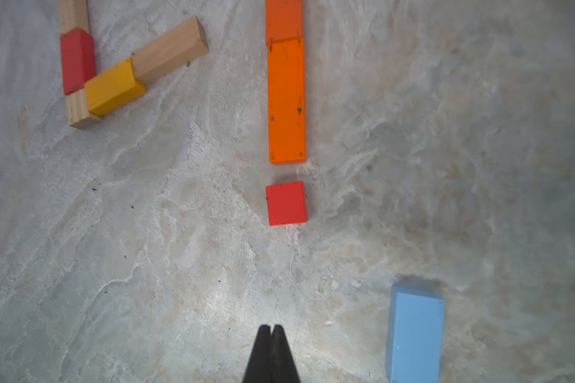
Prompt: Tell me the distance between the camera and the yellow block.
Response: The yellow block is at a depth of 23.0 cm.

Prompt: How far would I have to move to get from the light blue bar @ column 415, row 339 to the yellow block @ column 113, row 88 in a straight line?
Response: The distance from the light blue bar @ column 415, row 339 to the yellow block is 33.1 cm.

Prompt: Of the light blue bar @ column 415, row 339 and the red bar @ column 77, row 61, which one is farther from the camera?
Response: As for the red bar @ column 77, row 61 and the light blue bar @ column 415, row 339, the farther away is the red bar.

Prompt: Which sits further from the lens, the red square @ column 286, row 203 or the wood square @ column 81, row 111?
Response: Of the wood square @ column 81, row 111 and the red square @ column 286, row 203, the more remote from the camera is the wood square.

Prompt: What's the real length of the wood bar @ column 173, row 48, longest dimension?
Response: At full length, the wood bar @ column 173, row 48 measures close to 8.0 cm.

